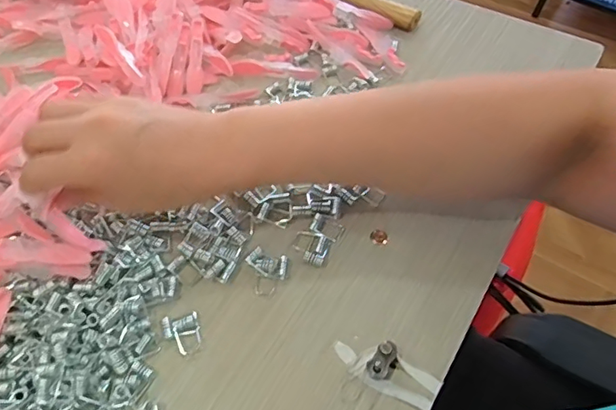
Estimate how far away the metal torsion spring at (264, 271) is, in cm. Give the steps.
Opposite edges: (259, 246), (259, 295)
Physical span ≈ 3.2 cm
Apparent span = 295 − 246 = 49 px
Focal length ≈ 500 px
Distance from the camera = focal length × physical span / apparent span = 500 × 3.2 / 49 = 32.7 cm
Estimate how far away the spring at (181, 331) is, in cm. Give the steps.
Opposite edges: (185, 314), (185, 357)
Physical span ≈ 2.7 cm
Apparent span = 357 − 314 = 43 px
Distance from the camera = focal length × physical span / apparent span = 500 × 2.7 / 43 = 31.4 cm
